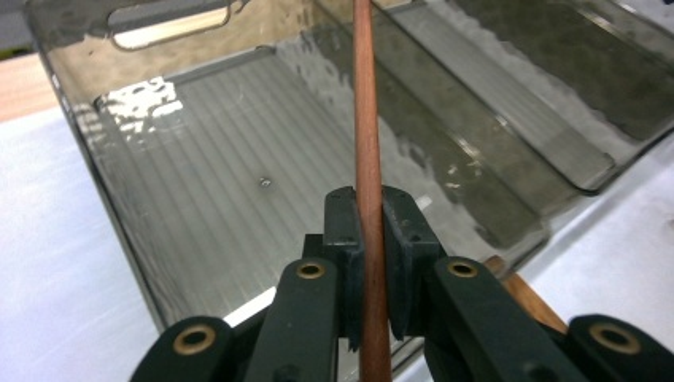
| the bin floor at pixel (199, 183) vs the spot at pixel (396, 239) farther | the bin floor at pixel (199, 183) |
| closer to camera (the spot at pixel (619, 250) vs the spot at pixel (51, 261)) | the spot at pixel (51, 261) |
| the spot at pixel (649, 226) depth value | 10.1 inches |
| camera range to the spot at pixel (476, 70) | 12.8 inches |
